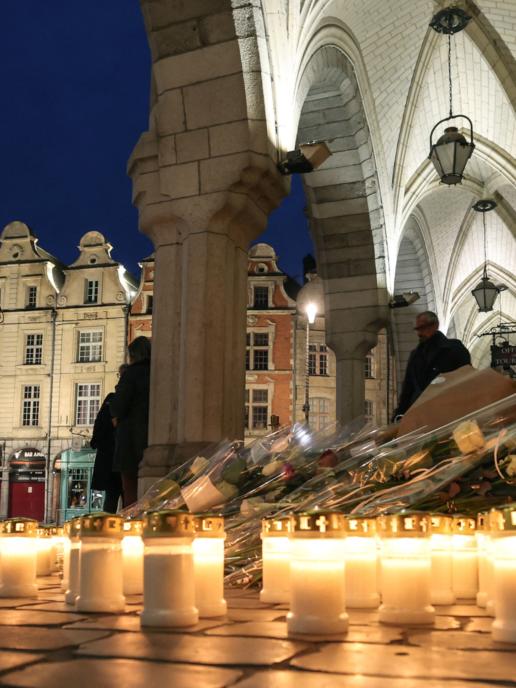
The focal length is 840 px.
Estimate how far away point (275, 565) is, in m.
2.678
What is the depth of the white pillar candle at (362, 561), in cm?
243.2
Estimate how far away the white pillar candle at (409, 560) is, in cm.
213.5
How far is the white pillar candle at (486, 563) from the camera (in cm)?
250.8
